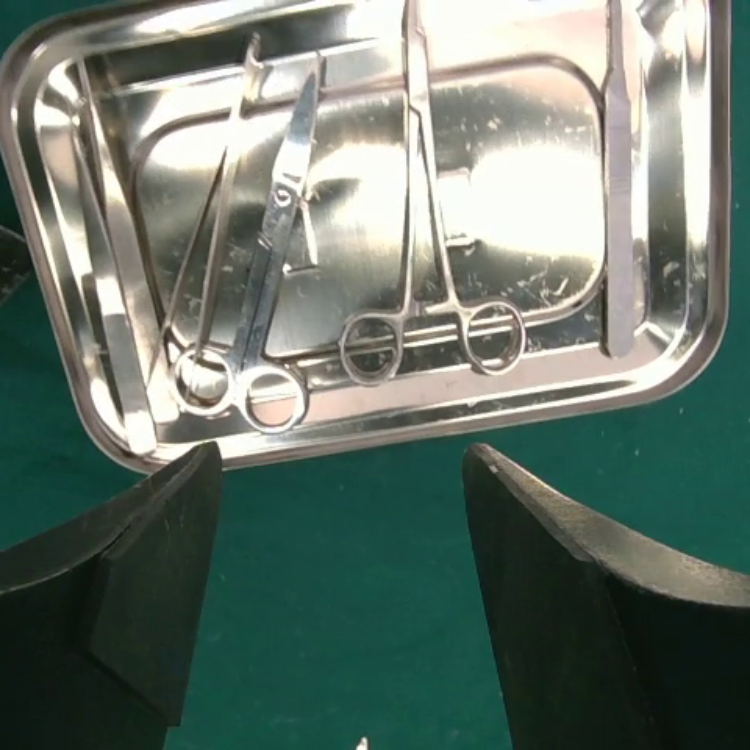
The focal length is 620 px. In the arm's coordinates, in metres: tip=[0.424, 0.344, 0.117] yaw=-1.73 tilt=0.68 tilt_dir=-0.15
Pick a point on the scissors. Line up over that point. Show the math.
Scissors: pixel (419, 139)
Going straight down, the gripper lands at: (345, 383)
Gap right in the image ~ 0.026 m
Gap up in the image ~ 0.089 m
Image right, in the arm's axes = (cos(yaw), sin(yaw)) = (cos(-1.73), sin(-1.73)) = (-0.159, -0.987)
Image up, in the arm's axes = (-sin(yaw), cos(yaw)) = (0.987, -0.159)
Move = gap right * image right + gap up * image up = 0.026 * (-0.159, -0.987) + 0.089 * (0.987, -0.159) = (0.084, -0.040) m
Target = tip + move = (0.424, 0.344) + (0.084, -0.040) = (0.508, 0.304) m
Distance to move = sqrt(0.084**2 + (-0.040)**2) = 0.093 m
Lined up to begin with (within 0.02 m)? 0.093 >= 0.02, so no
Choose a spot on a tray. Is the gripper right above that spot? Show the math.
Tray: pixel (113, 97)
Going straight down, the gripper lands at: (345, 383)
Gap right in the image ~ -0.082 m
Gap up in the image ~ 0.103 m
Image right, in the arm's axes = (cos(yaw), sin(yaw)) = (cos(-1.73), sin(-1.73)) = (-0.159, -0.987)
Image up, in the arm's axes = (-sin(yaw), cos(yaw)) = (0.987, -0.159)
Move = gap right * image right + gap up * image up = -0.082 * (-0.159, -0.987) + 0.103 * (0.987, -0.159) = (0.115, 0.065) m
Target = tip + move = (0.424, 0.344) + (0.115, 0.065) = (0.539, 0.409) m
Distance to move = sqrt(0.115**2 + 0.065**2) = 0.132 m
Lined up (within 0.02 m)? 0.132 >= 0.02, so no
